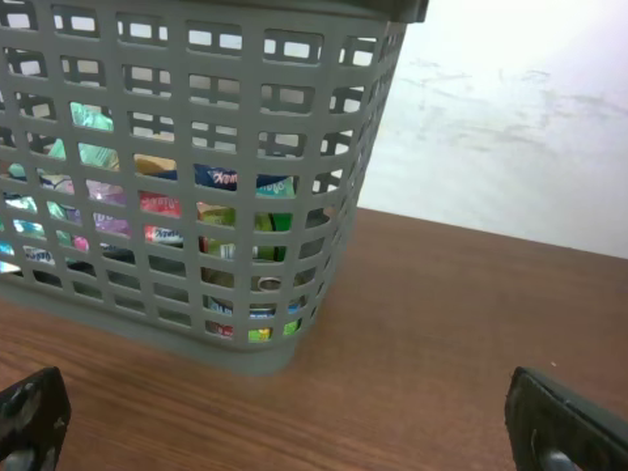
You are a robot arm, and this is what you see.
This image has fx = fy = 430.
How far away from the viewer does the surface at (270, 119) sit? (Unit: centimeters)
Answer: Depth: 19.9 cm.
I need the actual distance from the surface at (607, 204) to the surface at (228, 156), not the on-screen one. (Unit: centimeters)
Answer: It comes to 54.3 cm.
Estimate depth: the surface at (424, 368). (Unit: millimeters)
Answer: Estimated at 357 mm.
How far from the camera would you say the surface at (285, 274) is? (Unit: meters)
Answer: Close to 0.261 m.
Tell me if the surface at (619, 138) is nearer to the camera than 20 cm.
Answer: no
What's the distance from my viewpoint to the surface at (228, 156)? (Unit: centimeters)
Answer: The depth is 21.4 cm.
